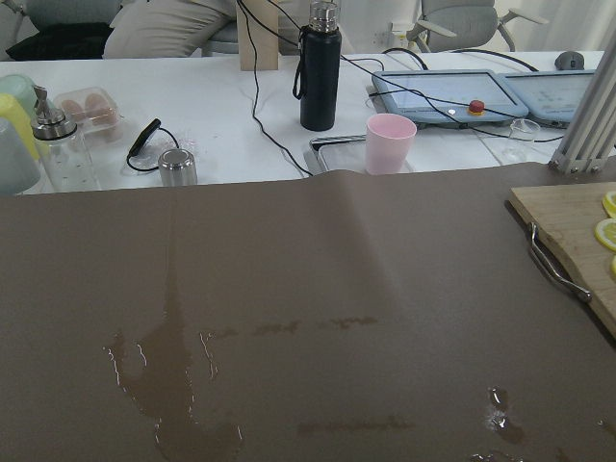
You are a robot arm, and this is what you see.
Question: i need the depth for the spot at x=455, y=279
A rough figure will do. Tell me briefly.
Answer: From the viewpoint of this photo, the spot at x=455, y=279 is 48 centimeters away.

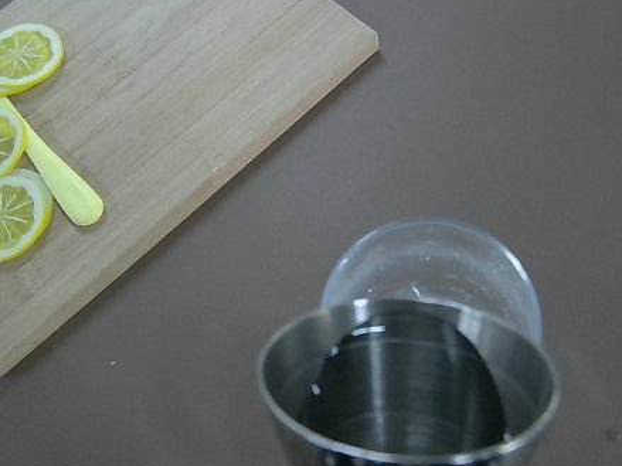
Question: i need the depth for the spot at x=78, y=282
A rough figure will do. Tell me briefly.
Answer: From the viewpoint of this photo, the spot at x=78, y=282 is 41 centimeters away.

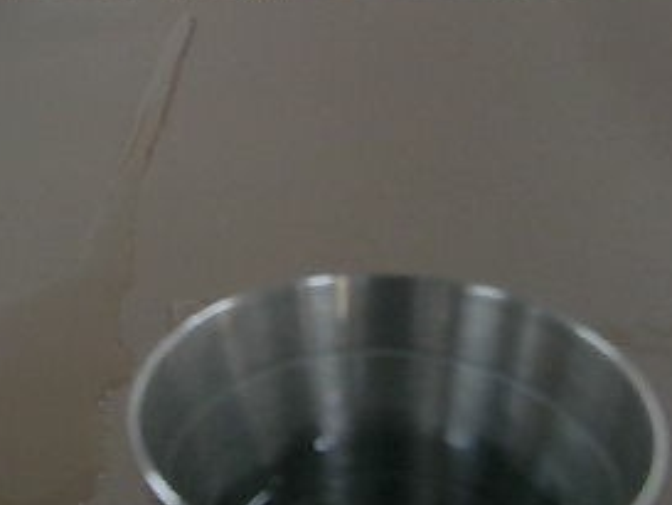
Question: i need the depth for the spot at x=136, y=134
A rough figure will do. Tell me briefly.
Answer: From the viewpoint of this photo, the spot at x=136, y=134 is 40 centimeters away.

